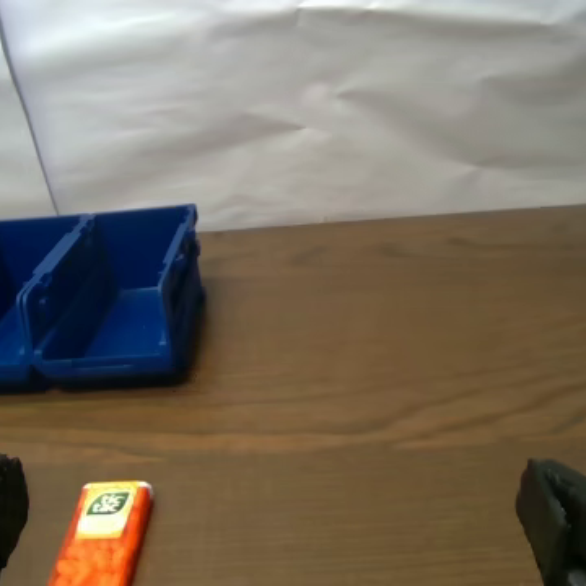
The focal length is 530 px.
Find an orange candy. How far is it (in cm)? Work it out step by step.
Position in the image: (96, 559)
Edge pixels: (71, 526), (140, 545)
Apparent span = √((140 - 71)² + (545 - 526)²) = 72 px
Physical span ≈ 3.7 cm
Depth = focal length · physical span / apparent span = 530 · 3.7 / 72 = 27.2 cm
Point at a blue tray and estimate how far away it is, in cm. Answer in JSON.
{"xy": [39, 277], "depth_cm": 37.3}
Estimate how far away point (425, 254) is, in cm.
53.0
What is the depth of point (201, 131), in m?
0.546
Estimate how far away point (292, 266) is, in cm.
53.4
